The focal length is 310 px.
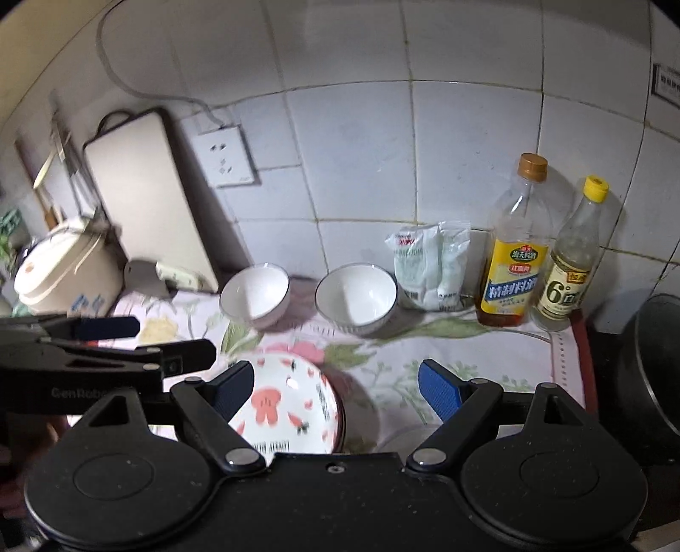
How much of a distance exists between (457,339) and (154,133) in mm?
554

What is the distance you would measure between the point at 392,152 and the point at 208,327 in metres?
0.41

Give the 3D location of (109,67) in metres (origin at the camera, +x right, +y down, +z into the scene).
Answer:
(-0.365, -0.366, 0.309)

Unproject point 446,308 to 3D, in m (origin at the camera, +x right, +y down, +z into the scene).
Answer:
(0.167, 0.021, 0.458)

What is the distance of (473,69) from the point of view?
24.6 centimetres

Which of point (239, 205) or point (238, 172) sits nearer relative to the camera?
point (238, 172)

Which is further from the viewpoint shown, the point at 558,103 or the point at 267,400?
the point at 267,400

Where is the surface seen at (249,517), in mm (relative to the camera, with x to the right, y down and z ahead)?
(-14, 37, 41)

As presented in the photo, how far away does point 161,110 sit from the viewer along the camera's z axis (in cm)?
36.1

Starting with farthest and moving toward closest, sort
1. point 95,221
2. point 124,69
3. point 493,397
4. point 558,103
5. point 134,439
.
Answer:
point 95,221, point 124,69, point 558,103, point 493,397, point 134,439

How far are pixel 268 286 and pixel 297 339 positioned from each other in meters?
0.11

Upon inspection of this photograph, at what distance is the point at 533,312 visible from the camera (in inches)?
16.54

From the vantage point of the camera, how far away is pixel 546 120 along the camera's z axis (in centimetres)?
25.5

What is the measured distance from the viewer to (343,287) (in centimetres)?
49.7

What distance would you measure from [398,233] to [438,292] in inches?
4.12

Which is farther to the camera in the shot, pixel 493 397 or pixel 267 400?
pixel 267 400

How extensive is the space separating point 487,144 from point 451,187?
7.6 centimetres

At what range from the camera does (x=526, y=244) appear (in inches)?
12.70

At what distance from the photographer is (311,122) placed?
35.0cm

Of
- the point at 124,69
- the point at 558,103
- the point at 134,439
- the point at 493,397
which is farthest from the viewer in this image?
the point at 124,69

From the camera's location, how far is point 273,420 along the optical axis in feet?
1.24

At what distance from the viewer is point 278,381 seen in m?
0.41

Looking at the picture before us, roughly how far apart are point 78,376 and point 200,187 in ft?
1.48
